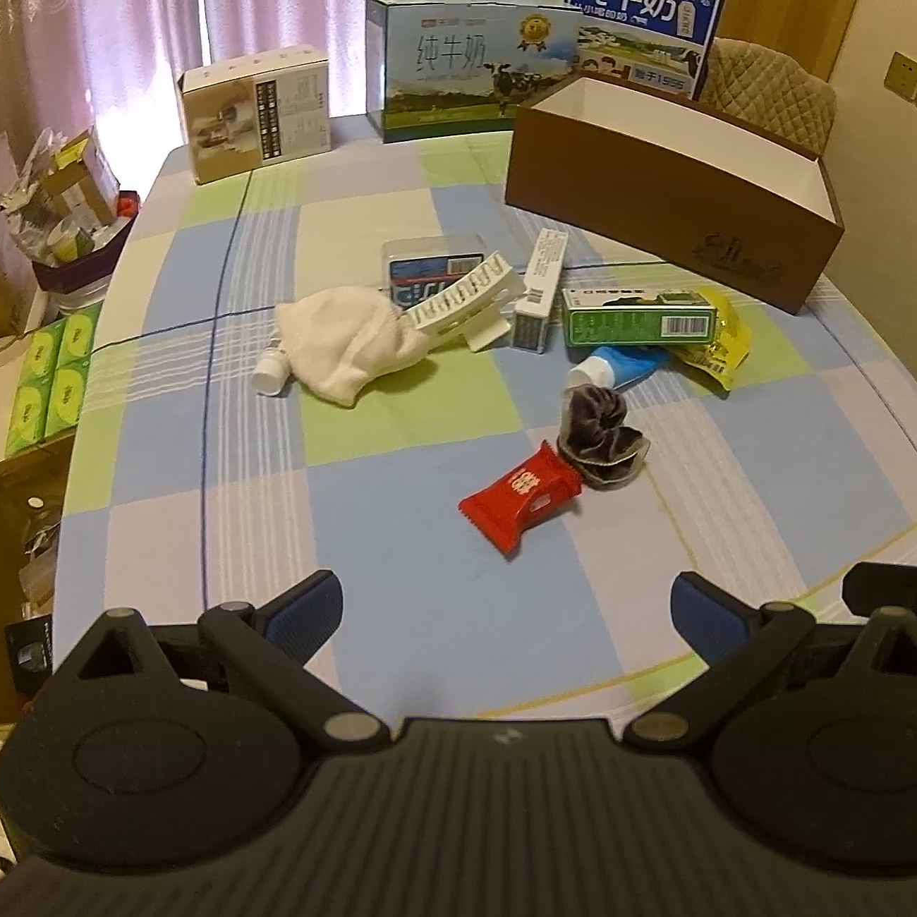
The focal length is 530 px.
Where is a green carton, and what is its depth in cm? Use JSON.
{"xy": [65, 399], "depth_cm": 52.5}
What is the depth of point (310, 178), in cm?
54.0
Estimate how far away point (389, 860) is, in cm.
3.9
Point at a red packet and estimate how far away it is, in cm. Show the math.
Pixel: (528, 494)
Endpoints: (481, 531), (562, 459)
Size in the image = sqrt((562 - 481)^2 + (531 - 459)^2) = 108 px
True size ≈ 6.6 cm
Distance from the camera = focal length * true size / size in the image = 530 * 6.6 / 108 = 32.4 cm
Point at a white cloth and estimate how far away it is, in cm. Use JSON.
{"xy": [344, 336], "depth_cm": 33.7}
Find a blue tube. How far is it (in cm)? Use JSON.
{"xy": [611, 367], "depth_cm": 37.0}
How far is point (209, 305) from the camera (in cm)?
40.3
